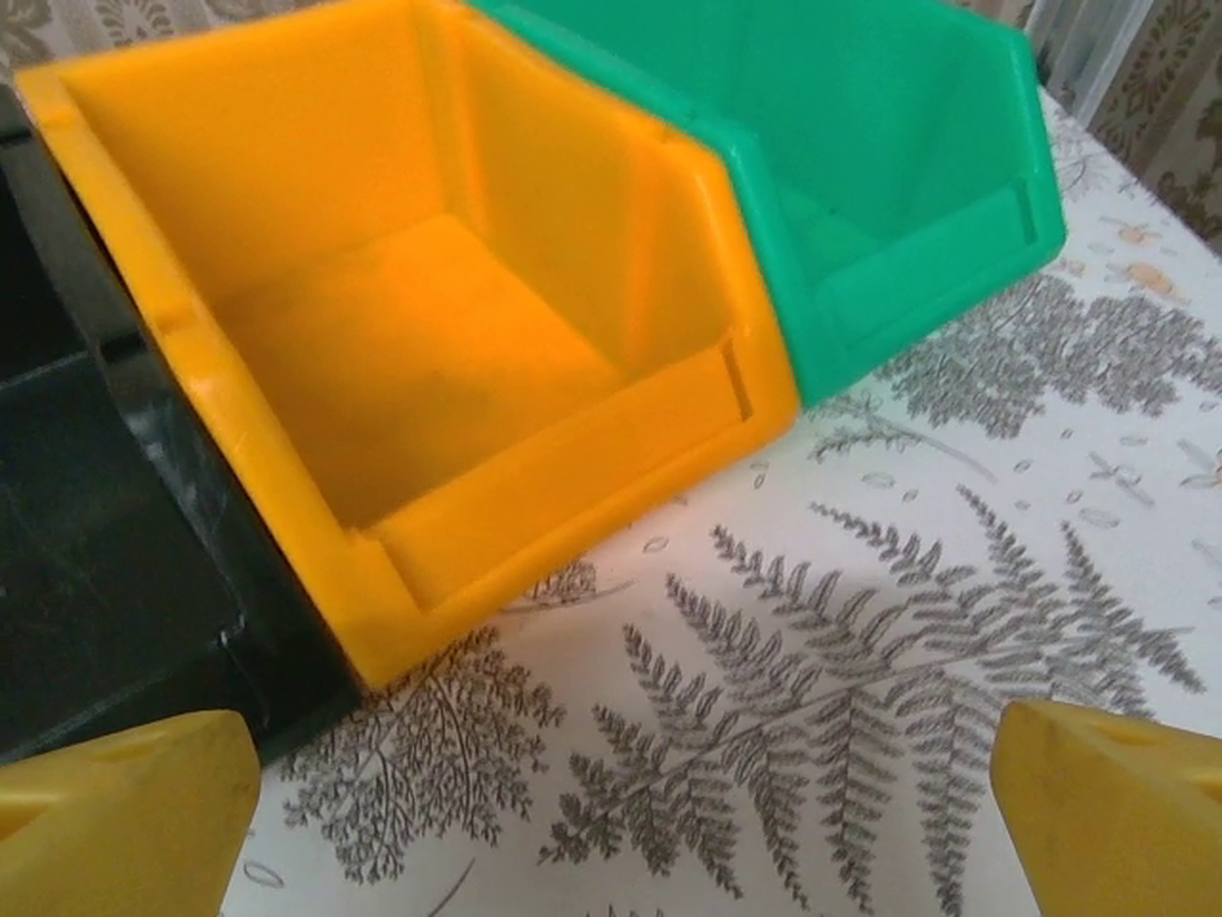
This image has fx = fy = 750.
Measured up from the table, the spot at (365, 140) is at 4.2 centimetres.
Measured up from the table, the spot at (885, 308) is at 3.8 centimetres.
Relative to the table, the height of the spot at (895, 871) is 0.0 centimetres.
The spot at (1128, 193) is 0.0 centimetres above the table.
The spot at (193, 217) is 3.6 centimetres above the table.
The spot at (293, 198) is 3.1 centimetres above the table.
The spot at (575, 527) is 3.2 centimetres above the table.
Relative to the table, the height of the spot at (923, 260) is 4.2 centimetres.
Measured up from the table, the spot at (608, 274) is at 3.4 centimetres.
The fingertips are 7.4 centimetres off the table.
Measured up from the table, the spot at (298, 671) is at 3.6 centimetres.
